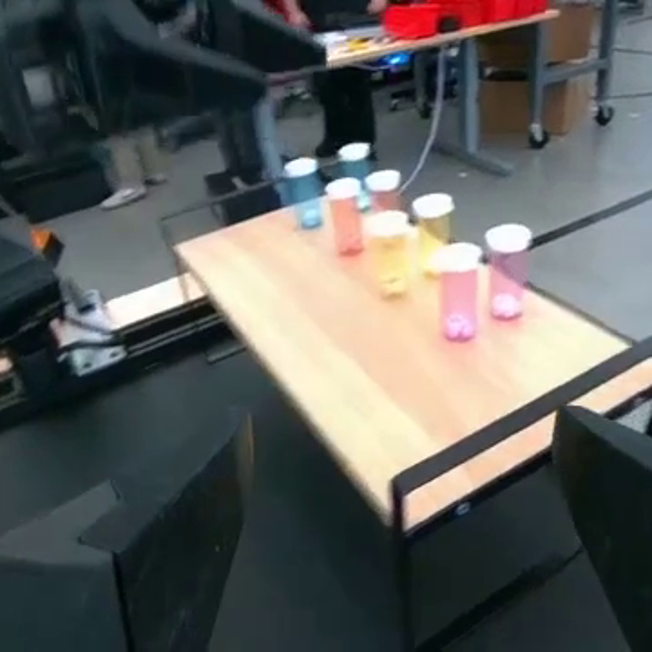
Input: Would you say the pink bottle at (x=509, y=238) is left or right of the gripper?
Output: right
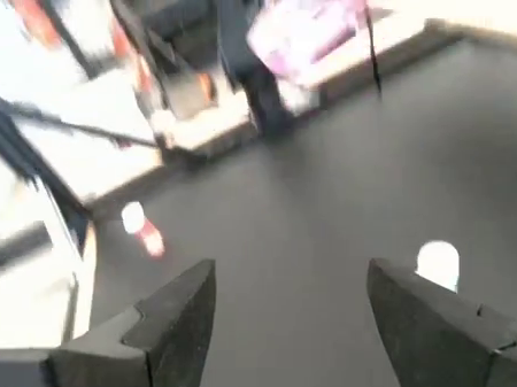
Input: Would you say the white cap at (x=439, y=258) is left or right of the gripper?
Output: right
